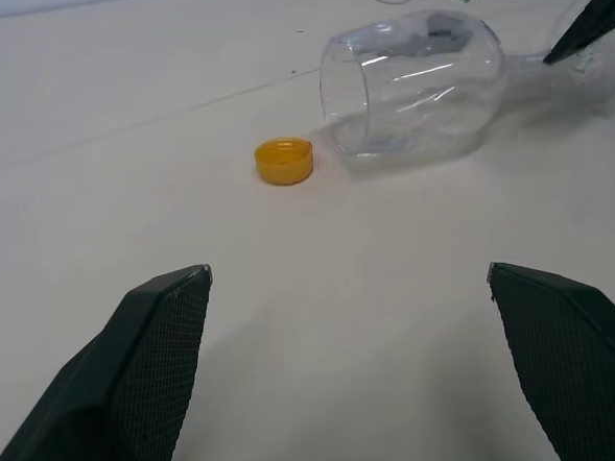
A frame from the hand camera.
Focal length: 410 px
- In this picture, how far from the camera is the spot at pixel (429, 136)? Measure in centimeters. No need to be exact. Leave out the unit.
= 24
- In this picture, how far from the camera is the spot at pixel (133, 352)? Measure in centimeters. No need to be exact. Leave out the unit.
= 6
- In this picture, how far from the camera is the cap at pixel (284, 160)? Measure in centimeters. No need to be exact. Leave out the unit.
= 22
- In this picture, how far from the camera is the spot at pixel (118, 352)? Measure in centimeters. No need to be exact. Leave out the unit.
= 6
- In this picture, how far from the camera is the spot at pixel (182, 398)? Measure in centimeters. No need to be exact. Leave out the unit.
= 8
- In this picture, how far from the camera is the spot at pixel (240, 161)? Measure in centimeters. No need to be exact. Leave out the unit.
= 23
